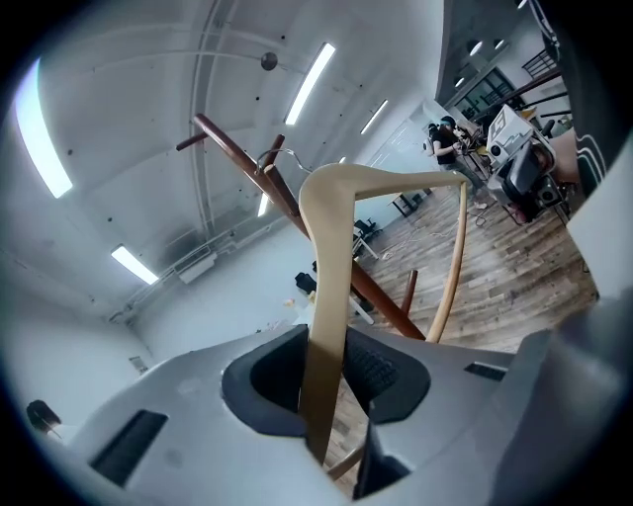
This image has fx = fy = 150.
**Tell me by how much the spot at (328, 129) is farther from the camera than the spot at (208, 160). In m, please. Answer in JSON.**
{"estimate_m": 1.74}

